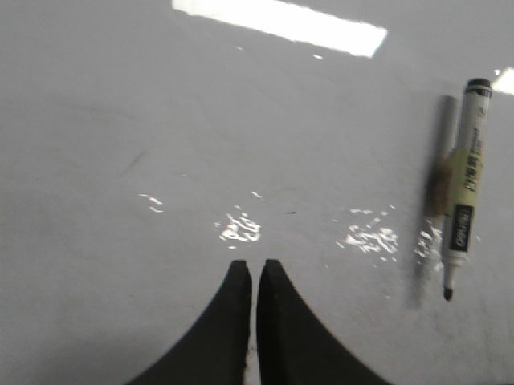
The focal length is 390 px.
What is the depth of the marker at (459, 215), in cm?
23.4
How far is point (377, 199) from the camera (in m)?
0.237
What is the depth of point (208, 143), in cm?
20.7
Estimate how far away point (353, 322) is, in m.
0.231
